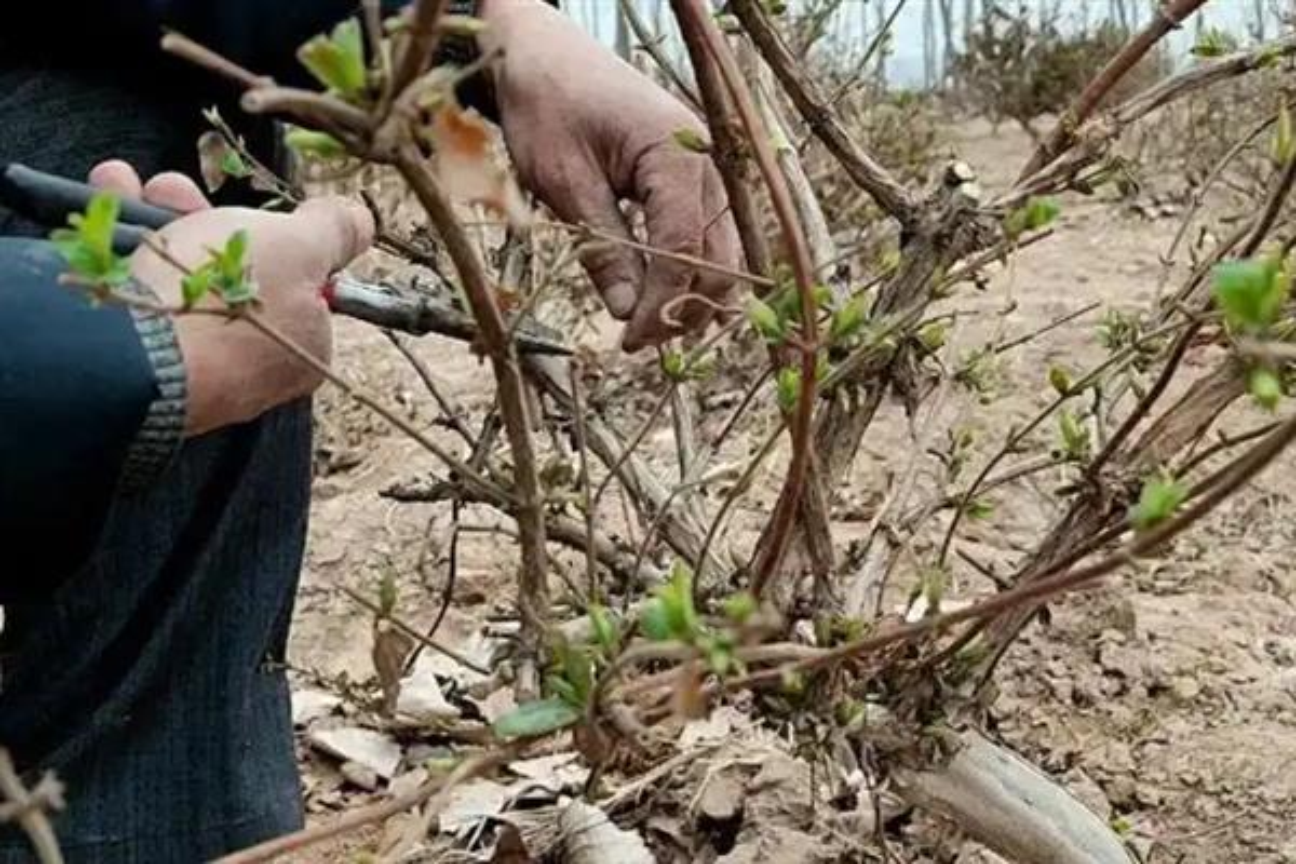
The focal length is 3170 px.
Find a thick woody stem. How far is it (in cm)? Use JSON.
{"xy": [504, 383], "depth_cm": 132.0}
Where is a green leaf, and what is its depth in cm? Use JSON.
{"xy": [93, 243], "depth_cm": 116.7}
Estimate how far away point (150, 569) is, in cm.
184.2
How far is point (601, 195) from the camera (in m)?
1.72
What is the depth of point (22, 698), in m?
1.82
